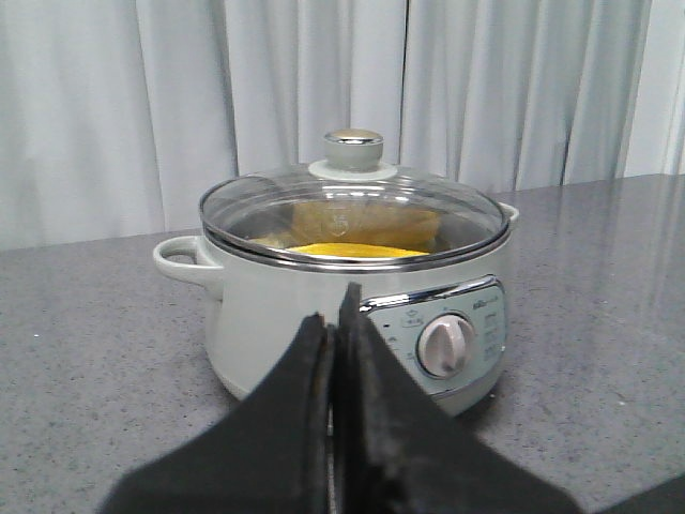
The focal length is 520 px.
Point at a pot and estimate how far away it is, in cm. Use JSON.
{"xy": [282, 254], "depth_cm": 31.8}
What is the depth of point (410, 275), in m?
0.313
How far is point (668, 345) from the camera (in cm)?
48.4
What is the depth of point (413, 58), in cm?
86.9
